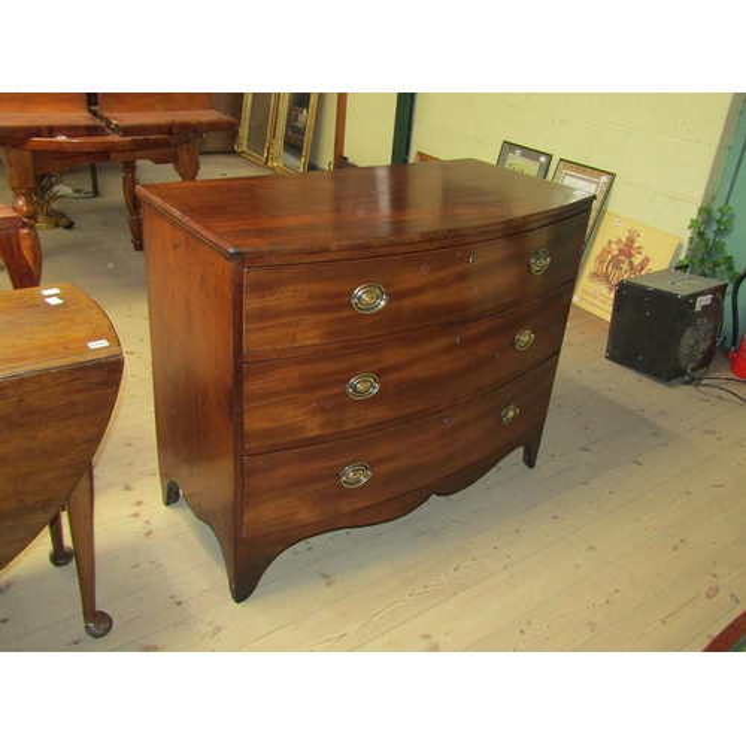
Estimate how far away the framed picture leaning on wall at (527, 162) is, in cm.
415.4
